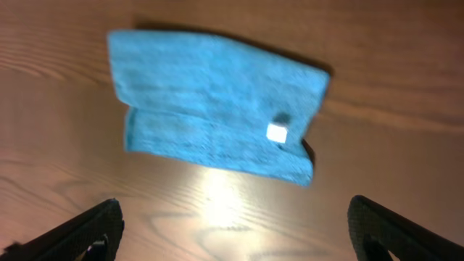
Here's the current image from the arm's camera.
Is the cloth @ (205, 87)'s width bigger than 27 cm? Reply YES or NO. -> NO
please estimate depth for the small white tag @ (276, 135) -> 29.1 cm
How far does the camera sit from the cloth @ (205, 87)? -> 32.3 cm
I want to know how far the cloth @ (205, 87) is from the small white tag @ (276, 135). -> 11.6 cm
